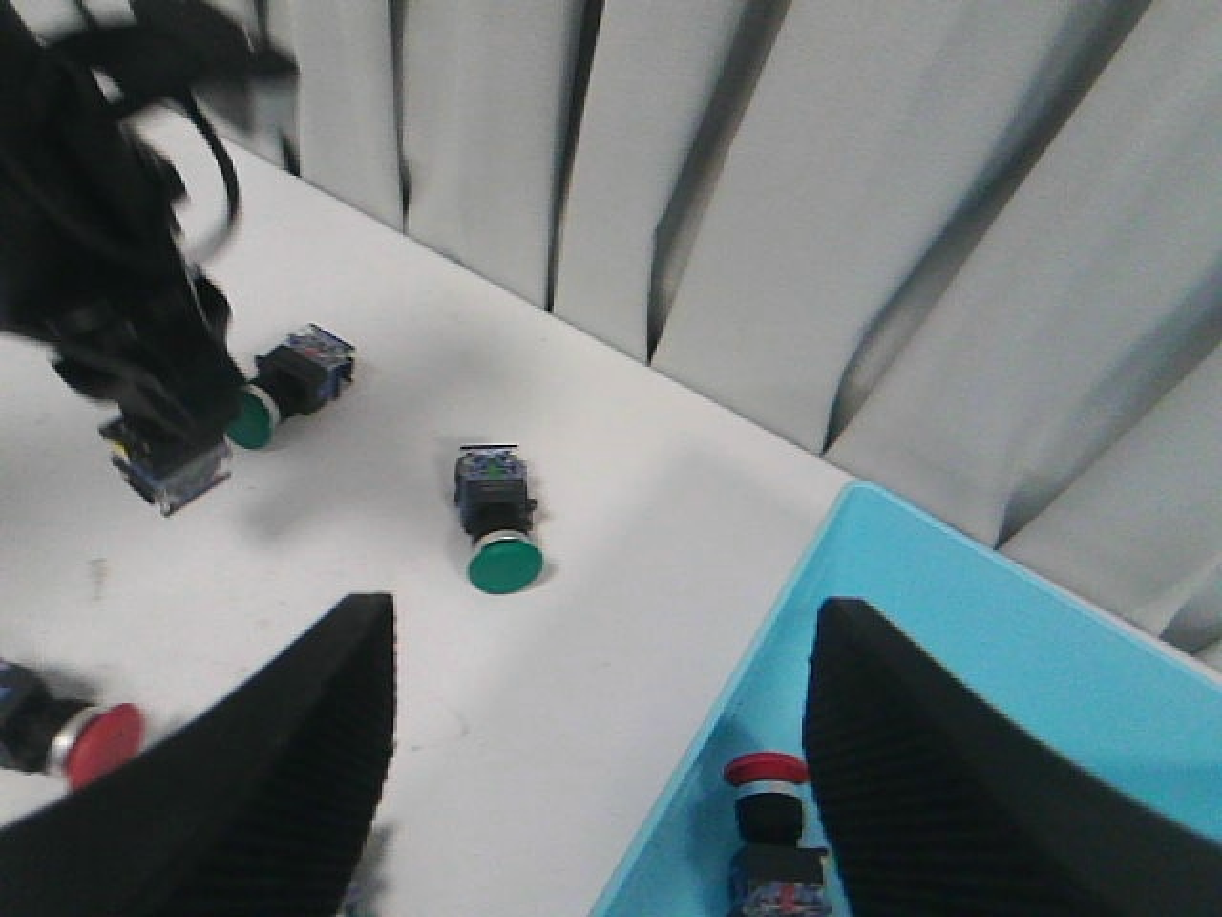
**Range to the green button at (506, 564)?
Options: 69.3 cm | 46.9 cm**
46.9 cm

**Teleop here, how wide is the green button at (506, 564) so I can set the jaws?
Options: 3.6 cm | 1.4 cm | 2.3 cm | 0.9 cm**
3.6 cm

